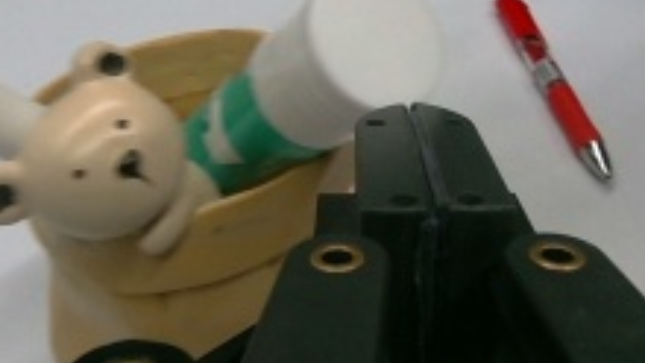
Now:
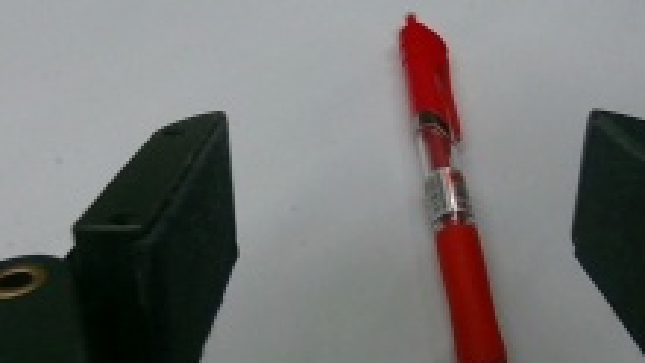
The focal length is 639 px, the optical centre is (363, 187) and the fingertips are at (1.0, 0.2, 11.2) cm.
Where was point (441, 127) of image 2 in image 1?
[537, 42]
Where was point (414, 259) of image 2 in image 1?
[535, 111]
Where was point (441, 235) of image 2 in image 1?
[550, 92]
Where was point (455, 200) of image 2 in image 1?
[556, 74]
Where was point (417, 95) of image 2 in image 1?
[516, 29]
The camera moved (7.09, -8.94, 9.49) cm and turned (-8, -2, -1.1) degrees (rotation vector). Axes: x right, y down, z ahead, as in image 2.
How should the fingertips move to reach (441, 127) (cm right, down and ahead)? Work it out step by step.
In image 1: (537, 42)
Lens distortion: small
With the camera's turn undone = (537, 42) rotated by (8, 2, 1.1) degrees = (573, -54)
Shift in y = -54 − 127 = -181 px
Pixels from centre = -54 − 187 = -241 px
Depth = (focal length × move down − pixels from centre × move ahead) ÷ shift = (639 × (-8.94) − (-241) × 9.49) ÷ (-181) = (-5712.66 − (-2287.09)) ÷ (-181) = -3425.57 ÷ (-181) = 18.9 cm
Right of the camera = (x − centre x) × depth ÷ focal length = (441 − 363) × 18.9 ÷ 639 = 2.3 cm
Down from the camera = (y − centre y) × depth ÷ focal length = (127 − 187) × 18.9 ÷ 639 = -1.8 cm
Offset = (right, down, depth) − fingertips = (2.3, -1.8, 18.9) − (1.0, 0.2, 11.2) = (1.3, -2.0, 7.7) cm
Is that point where the fingertips would close? no
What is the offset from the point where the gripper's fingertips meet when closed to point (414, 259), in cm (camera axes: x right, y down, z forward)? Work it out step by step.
In image 1: (535, 111)
Lens distortion: small
With the camera's turn undone = (535, 111) rotated by (8, 2, 1.1) degrees = (567, 21)
Shift in y = 21 − 259 = -238 px
Pixels from centre = 21 − 187 = -166 px
Depth = (focal length × move down − pixels from centre × move ahead) ÷ shift = (639 × (-8.94) − (-166) × 9.49) ÷ (-238) = (-5712.66 − (-1575.34)) ÷ (-238) = -4137.32 ÷ (-238) = 17.4 cm
Right of the camera = (x − centre x) × depth ÷ focal length = (414 − 363) × 17.4 ÷ 639 = 1.4 cm
Down from the camera = (y − centre y) × depth ÷ focal length = (259 − 187) × 17.4 ÷ 639 = 2.0 cm
Offset = (right, down, depth) − fingertips = (1.4, 2.0, 17.4) − (1.0, 0.2, 11.2) = (0.4, 1.8, 6.2) cm
Is that point where the fingertips would close? no
